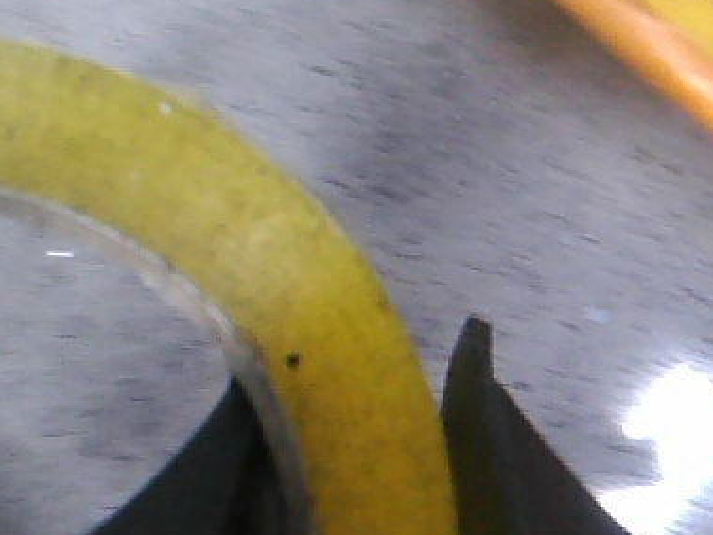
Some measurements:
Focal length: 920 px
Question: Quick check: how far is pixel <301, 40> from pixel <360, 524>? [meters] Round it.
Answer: Roughly 0.19 m.

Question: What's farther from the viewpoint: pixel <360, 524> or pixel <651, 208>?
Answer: The more distant is pixel <651, 208>.

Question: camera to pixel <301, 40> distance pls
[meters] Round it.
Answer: 0.27 m, roughly.

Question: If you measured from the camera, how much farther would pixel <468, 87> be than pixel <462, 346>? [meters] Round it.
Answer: Estimated 0.13 m.

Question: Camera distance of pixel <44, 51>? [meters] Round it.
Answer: It's about 0.10 m away.

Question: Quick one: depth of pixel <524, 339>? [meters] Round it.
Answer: 0.25 m or so.

